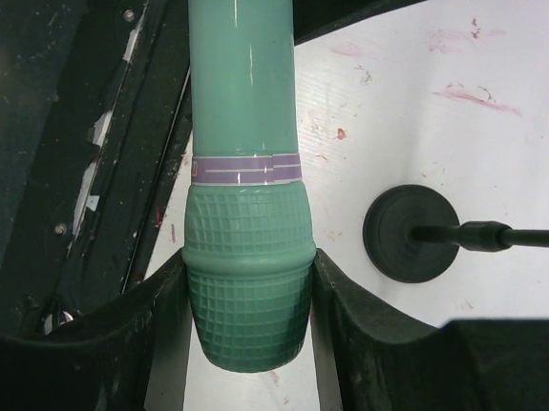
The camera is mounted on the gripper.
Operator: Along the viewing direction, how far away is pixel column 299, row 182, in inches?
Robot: It's 4.8 inches away.
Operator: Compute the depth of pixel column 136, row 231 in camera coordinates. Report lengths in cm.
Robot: Close to 39.3 centimeters.
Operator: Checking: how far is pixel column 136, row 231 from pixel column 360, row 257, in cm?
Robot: Estimated: 24.5 centimeters.
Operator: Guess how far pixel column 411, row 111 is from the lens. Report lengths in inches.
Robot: Looks like 17.1 inches.
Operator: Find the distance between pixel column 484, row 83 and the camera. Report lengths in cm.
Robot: I'd say 44.8 centimeters.
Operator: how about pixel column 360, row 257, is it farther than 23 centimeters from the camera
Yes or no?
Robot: yes
